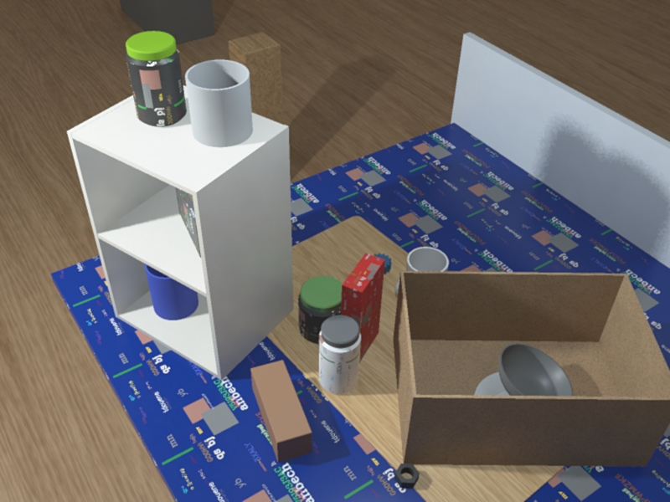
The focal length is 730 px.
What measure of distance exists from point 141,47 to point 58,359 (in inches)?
50.61

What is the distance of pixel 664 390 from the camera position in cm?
106.6

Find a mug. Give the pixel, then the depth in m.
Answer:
(219, 107), 1.018 m

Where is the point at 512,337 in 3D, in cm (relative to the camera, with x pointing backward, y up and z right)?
(-131.6, -15.7, 32.3)

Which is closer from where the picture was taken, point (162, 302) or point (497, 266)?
point (162, 302)

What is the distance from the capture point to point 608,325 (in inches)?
50.38

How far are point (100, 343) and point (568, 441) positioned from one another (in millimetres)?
810

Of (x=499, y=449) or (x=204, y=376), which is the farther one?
(x=204, y=376)

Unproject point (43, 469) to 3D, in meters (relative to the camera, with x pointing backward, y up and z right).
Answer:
(-1.787, -0.539, -0.716)

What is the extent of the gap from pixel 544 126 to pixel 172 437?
1046mm

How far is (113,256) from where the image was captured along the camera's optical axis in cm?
126.9

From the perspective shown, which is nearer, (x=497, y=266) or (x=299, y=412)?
(x=299, y=412)

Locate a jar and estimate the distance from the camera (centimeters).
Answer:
(339, 354), 115.5 centimeters

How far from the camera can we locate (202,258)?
1064 millimetres

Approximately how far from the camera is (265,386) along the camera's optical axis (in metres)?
1.17

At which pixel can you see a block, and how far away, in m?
(281, 411), 1.136 m

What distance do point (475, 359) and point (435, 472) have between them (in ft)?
0.80

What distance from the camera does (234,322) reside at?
120.6 cm

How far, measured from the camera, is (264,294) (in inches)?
49.37

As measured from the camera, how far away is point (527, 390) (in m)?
1.21
